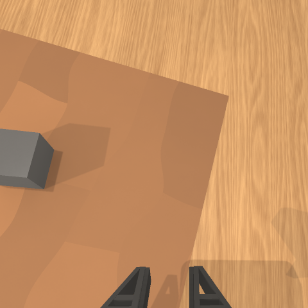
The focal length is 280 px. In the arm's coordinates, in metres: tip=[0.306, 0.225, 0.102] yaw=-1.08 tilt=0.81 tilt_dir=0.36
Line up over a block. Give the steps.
Block: at (17, 158)
Where the gripper would land if it went straight down: (163, 269)
Error right in the image ≈ -0.086 m
Error up in the image ≈ 0.060 m
Image right, in the arm's axes = (cos(yaw), sin(yaw)) = (cos(-1.08), sin(-1.08)) = (0.471, -0.882)
Image up, in the arm's axes = (-sin(yaw), cos(yaw)) = (0.882, 0.471)
Move = error right × image right + error up × image up = -0.086 × (0.471, -0.882) + 0.060 × (0.882, 0.471) = (0.012, 0.104) m
Goal = tip + move = (0.306, 0.225) + (0.012, 0.104) = (0.318, 0.329) m
Length of the move = √(0.012² + 0.104²) = 0.105 m
Lined up already (within 0.02 m)? 0.105 ≥ 0.02, so no
